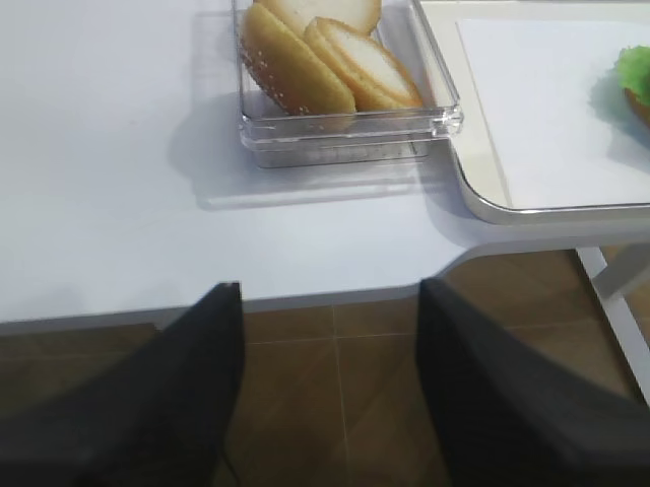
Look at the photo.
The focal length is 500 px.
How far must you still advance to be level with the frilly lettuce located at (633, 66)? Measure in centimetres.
~28.4 centimetres.
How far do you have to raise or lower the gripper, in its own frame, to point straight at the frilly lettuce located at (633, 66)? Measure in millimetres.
Up by 41 millimetres.
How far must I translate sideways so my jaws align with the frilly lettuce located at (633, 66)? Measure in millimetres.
Right by 230 millimetres.
